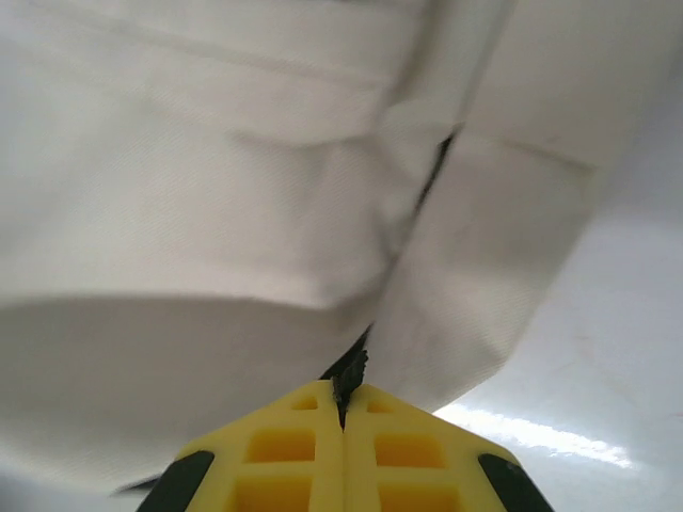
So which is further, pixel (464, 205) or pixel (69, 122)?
Comparing pixel (69, 122) and pixel (464, 205), the more distant object is pixel (69, 122).
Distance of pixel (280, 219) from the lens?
The depth of pixel (280, 219) is 154mm.
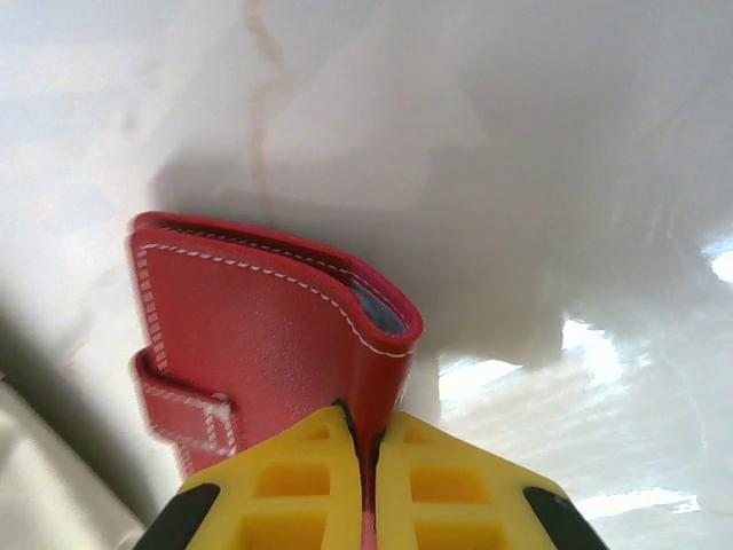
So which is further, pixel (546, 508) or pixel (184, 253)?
Comparing pixel (184, 253) and pixel (546, 508), the more distant object is pixel (184, 253).
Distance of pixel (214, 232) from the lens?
The depth of pixel (214, 232) is 101mm.
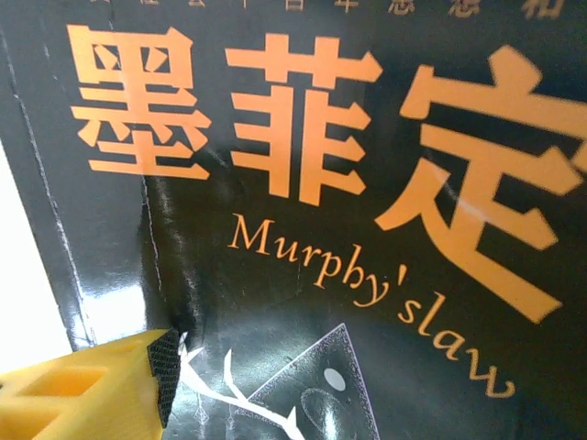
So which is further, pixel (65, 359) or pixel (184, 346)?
Comparing pixel (184, 346) and pixel (65, 359), the more distant object is pixel (184, 346).
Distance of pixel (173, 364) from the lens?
The depth of pixel (173, 364) is 91mm.
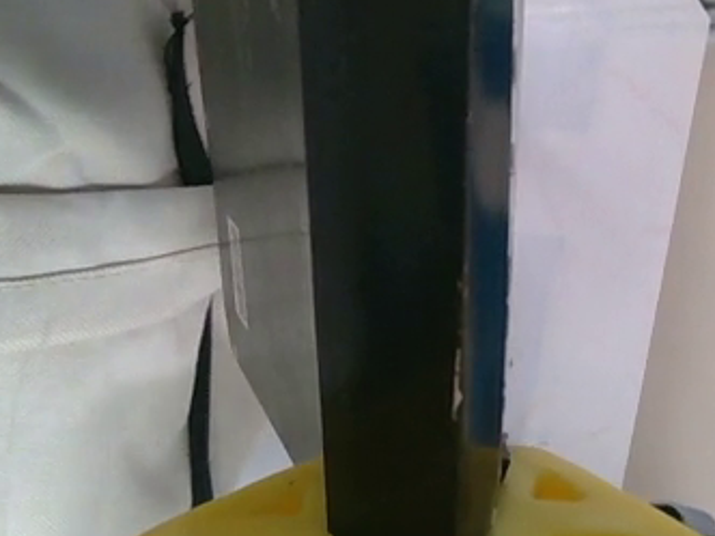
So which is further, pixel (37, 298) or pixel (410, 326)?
Comparing pixel (410, 326) and pixel (37, 298), the more distant object is pixel (37, 298).
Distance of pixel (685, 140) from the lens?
The depth of pixel (685, 140) is 717mm.
